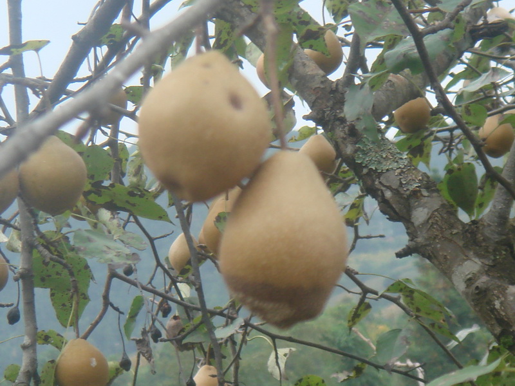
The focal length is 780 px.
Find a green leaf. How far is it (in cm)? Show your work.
Location: (62, 278)
Opposite edges: (48, 231), (74, 321)
Size in pixels = √((74 − 48)² + (321 − 231)²) = 94 px
Physical size ≈ 9.6 cm
Depth = focal length × physical size / size in pixels = 780 × 9.6 / 94 = 79.7 cm
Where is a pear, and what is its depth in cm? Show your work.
Location: (284, 242)
Opposite edges: (277, 325), (290, 152)
Size in pixels = √((290 − 277)² + (325 − 152)²) = 173 px
Physical size ≈ 8.5 cm
Depth = focal length × physical size / size in pixels = 780 × 8.5 / 173 = 38.3 cm
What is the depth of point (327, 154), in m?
0.840
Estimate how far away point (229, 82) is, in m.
0.380
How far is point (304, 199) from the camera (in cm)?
38.1
